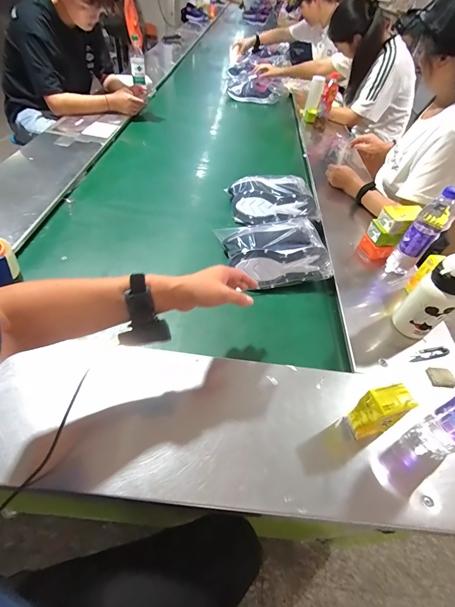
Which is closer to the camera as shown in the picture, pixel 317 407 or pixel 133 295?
pixel 133 295

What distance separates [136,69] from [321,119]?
3.119ft

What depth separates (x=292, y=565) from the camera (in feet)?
3.129

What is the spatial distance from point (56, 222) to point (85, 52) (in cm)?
108.1

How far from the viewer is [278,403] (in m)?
0.542

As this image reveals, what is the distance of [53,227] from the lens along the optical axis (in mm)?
841

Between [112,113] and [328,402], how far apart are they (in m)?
1.450

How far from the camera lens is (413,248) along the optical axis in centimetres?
74.2

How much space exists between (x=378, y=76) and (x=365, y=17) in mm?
243

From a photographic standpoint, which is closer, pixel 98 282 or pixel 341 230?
pixel 98 282

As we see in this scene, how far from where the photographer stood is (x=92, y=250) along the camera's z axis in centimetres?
80.2

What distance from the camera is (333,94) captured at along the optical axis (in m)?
1.418

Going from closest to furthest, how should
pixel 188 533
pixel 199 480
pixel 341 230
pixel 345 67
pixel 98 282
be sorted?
1. pixel 98 282
2. pixel 199 480
3. pixel 188 533
4. pixel 341 230
5. pixel 345 67

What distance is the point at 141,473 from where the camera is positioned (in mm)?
439

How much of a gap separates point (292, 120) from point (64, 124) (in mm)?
1076

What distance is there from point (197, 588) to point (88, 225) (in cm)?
83.5

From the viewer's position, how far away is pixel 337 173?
1049 millimetres

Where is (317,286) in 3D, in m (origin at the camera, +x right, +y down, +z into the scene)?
(0.241, -0.045, 0.809)

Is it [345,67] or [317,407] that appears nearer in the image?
[317,407]

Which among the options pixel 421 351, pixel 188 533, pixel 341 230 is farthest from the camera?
pixel 341 230

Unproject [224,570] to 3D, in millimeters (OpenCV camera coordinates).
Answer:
(-5, 419, 475)

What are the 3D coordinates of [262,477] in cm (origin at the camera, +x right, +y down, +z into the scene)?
(5.3, 26.2, 45.5)

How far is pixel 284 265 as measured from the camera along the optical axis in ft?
2.451
